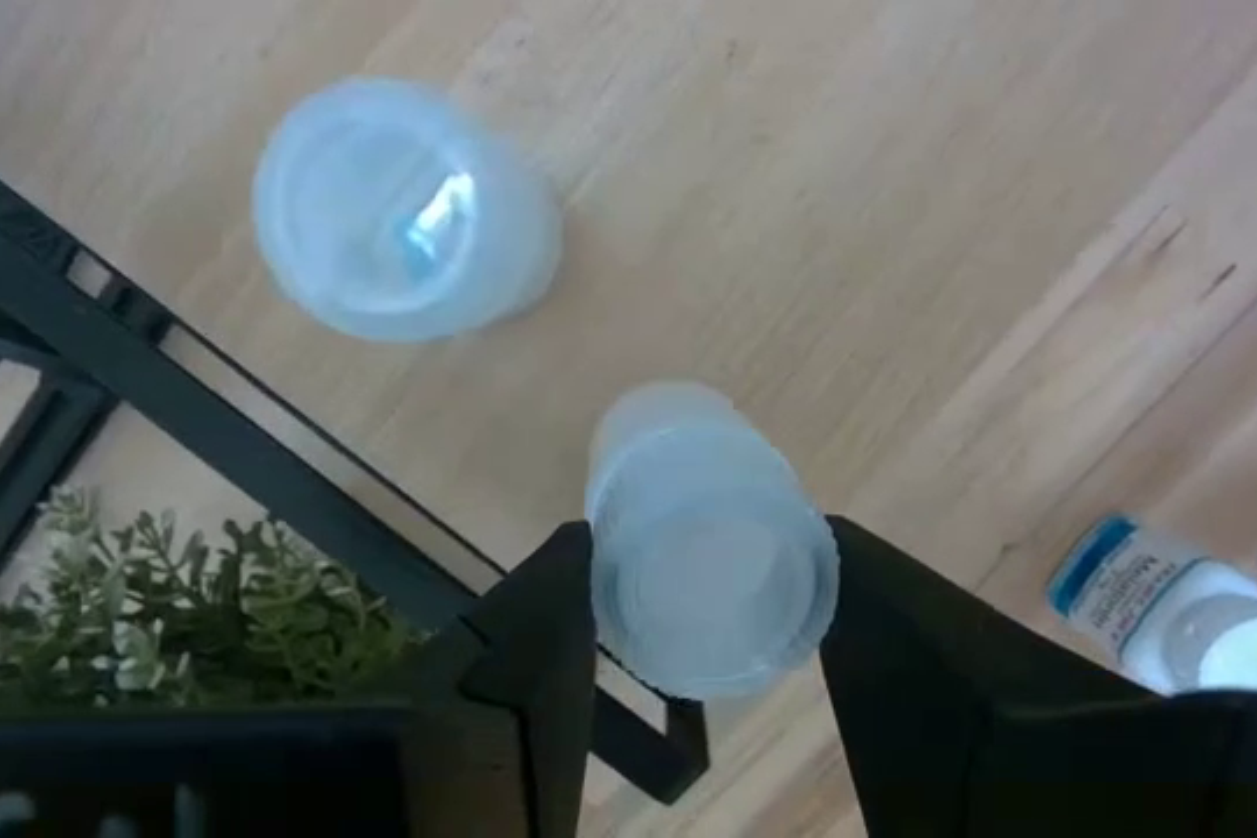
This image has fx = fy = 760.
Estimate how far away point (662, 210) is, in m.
0.15
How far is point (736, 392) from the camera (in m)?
0.15
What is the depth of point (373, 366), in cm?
15.3
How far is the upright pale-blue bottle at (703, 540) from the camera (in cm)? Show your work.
Real size ~ 2.8 cm
Edges: (592, 549), (829, 530)
Apparent size = sqrt((829 - 592)**2 + (549 - 530)**2) = 238 px
Distance from the camera = focal length * real size / apparent size = 760 * 2.8 / 238 = 8.9 cm
